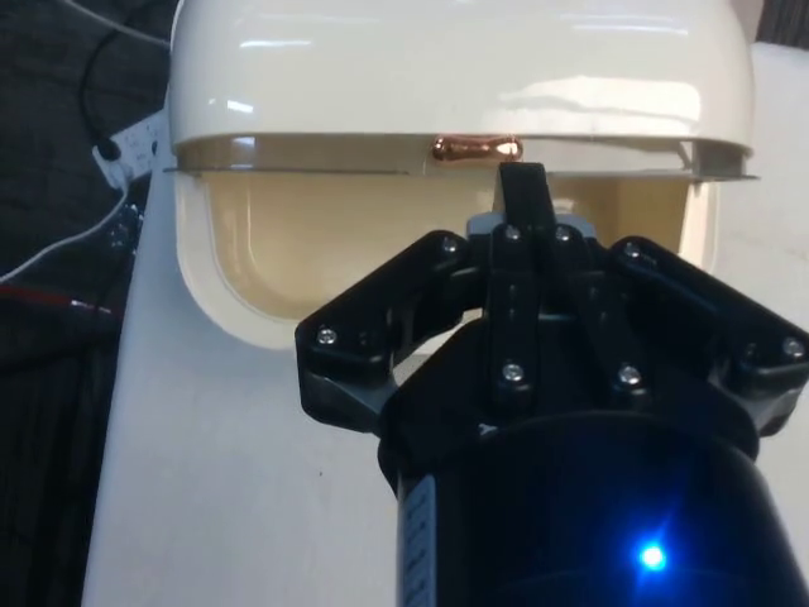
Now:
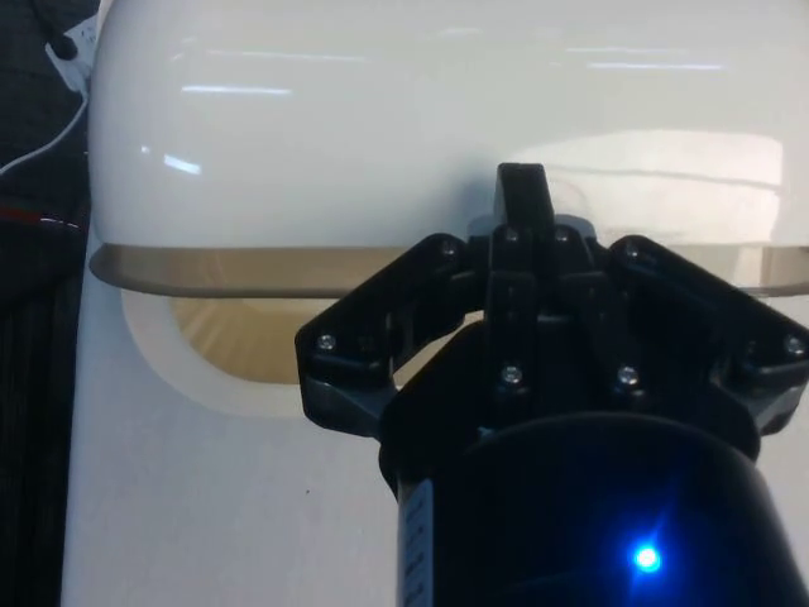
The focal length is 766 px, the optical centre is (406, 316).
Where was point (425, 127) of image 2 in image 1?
[425, 50]
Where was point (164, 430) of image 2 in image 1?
[192, 414]
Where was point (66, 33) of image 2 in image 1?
[111, 138]
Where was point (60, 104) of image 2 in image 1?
[100, 200]
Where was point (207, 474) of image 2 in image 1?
[228, 458]
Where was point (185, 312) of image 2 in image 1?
[225, 266]
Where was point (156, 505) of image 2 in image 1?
[179, 487]
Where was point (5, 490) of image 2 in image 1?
[12, 567]
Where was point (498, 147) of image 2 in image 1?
[480, 66]
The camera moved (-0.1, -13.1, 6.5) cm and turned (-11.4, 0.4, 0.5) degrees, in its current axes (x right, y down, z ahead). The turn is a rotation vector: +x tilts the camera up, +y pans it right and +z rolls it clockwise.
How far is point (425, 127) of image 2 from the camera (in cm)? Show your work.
Match in image 1: (425, 50)
Lens distortion: small
Corrected for the turn = (425, 50) rotated by (11.4, -0.4, -0.5) degrees = (418, -136)
Shift in y = -136 − 127 = -263 px
Pixels from centre = -136 − 316 = -452 px
Depth = (focal length × move down − pixels from centre × move ahead) / shift = (766 × (-13.1) − (-452) × 6.5) / (-263) = (-10034.6 − (-2938)) / (-263) = -7096.6 / (-263) = 27.0 cm
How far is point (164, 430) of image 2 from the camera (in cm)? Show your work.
Match in image 1: (192, 414)
Lens distortion: small
Corrected for the turn = (192, 414) rotated by (11.4, -0.4, -0.5) degrees = (188, 263)
Shift in y = 263 − 430 = -167 px
Pixels from centre = 263 − 316 = -53 px
Depth = (focal length × move down − pixels from centre × move ahead) / shift = (766 × (-13.1) − (-53) × 6.5) / (-167) = (-10034.6 − (-344.5)) / (-167) = -9690.1 / (-167) = 58.0 cm
